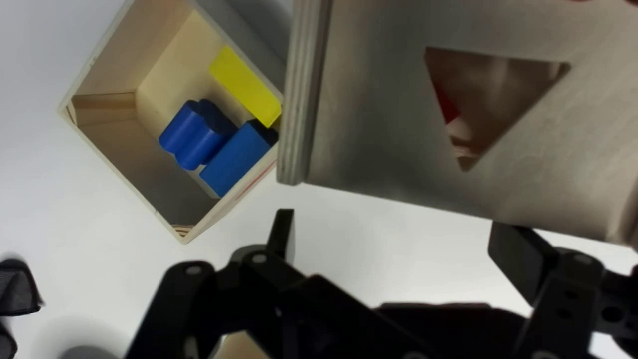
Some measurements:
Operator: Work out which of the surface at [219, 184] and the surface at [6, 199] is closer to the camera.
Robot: surface at [219, 184]
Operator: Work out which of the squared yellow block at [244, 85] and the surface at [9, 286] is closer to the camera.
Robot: squared yellow block at [244, 85]
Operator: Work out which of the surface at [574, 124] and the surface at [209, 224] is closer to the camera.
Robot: surface at [574, 124]
